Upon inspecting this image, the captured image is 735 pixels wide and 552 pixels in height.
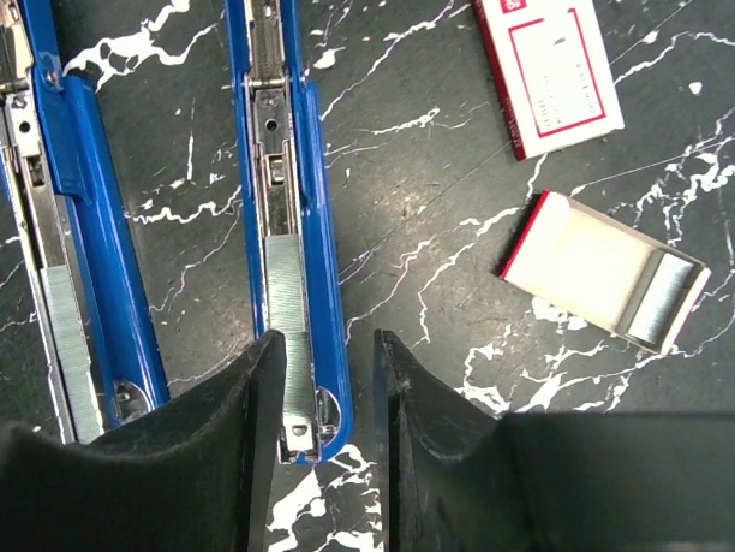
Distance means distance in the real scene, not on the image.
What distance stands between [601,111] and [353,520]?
19.2 cm

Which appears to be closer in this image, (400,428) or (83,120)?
(400,428)

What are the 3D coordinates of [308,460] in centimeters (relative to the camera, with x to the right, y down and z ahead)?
(-2.2, 6.6, 18.7)

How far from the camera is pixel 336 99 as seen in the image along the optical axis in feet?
0.675

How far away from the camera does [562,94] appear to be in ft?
0.646

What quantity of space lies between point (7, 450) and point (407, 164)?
0.187 m

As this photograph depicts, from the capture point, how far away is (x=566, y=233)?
0.684 feet

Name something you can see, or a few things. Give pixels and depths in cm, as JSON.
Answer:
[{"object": "small open tray", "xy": [589, 256], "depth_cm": 21.1}, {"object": "blue stapler", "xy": [318, 232], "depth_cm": 19.9}, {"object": "red-and-white box", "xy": [549, 64], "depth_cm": 19.6}]

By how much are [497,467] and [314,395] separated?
14.9 centimetres

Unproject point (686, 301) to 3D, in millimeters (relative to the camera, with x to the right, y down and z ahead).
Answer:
(122, 10, 201)

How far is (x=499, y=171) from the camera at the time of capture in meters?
0.210

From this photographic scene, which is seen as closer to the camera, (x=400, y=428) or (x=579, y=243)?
(x=400, y=428)

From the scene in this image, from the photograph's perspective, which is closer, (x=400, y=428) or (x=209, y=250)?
(x=400, y=428)

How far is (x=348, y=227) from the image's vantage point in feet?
0.690

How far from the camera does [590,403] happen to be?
0.219m

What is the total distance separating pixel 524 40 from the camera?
7.69 inches

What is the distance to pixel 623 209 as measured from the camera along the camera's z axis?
8.35 inches

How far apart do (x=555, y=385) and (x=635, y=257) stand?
6.1cm
